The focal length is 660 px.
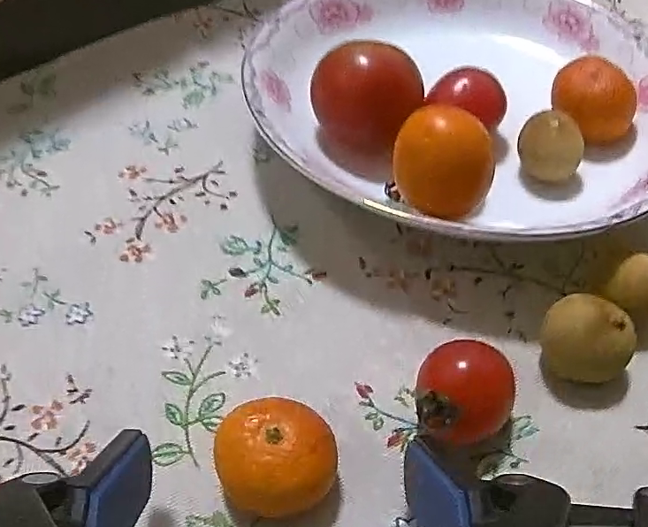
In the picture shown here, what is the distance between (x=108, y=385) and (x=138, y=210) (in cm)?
7.6

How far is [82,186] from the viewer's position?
0.823 feet

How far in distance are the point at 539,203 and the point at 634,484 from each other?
0.105 m

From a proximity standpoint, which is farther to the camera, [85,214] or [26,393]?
[85,214]

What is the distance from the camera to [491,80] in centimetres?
23.8

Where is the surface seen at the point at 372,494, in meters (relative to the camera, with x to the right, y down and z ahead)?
(0.014, 0.062, 0.170)

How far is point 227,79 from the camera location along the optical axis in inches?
11.48

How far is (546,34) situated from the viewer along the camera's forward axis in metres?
0.288

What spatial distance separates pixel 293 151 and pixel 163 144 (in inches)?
3.13

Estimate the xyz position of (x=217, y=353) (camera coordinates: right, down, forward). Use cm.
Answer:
(-3.2, 2.7, 20.0)

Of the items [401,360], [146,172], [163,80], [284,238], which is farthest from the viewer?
[163,80]

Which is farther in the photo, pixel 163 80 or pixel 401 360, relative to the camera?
pixel 163 80

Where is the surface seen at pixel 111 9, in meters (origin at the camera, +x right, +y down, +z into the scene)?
(-0.105, -0.129, 0.304)

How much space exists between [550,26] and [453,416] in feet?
0.687

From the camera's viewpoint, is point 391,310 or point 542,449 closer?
point 542,449

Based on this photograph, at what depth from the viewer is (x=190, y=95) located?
0.947 feet

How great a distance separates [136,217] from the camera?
0.780ft

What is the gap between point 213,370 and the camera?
0.196 m

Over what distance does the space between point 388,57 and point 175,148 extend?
9.5cm

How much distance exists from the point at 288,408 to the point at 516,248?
0.359 ft

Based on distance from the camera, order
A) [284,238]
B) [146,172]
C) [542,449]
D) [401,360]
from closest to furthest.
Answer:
[542,449] < [401,360] < [284,238] < [146,172]

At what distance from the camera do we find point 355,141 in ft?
0.767

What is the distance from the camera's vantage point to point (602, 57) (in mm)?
262
